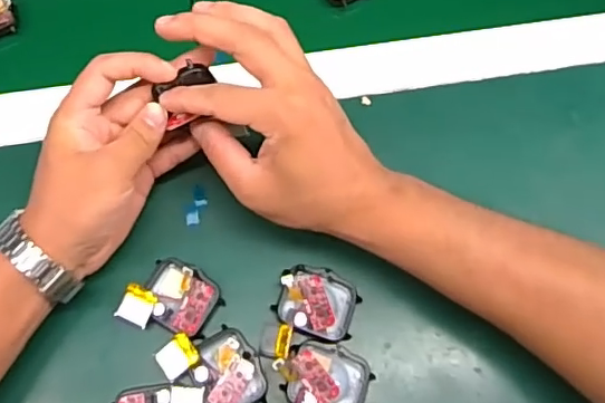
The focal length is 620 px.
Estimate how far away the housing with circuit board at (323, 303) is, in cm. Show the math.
Opposite edges: (281, 273), (360, 301)
Actual span ≈ 5.0 cm
Span in pixels = √((360 − 281)² + (301 − 273)²) = 84 px
Distance = focal length × actual span / span in pixels = 620 × 5.0 / 84 = 36.9 cm
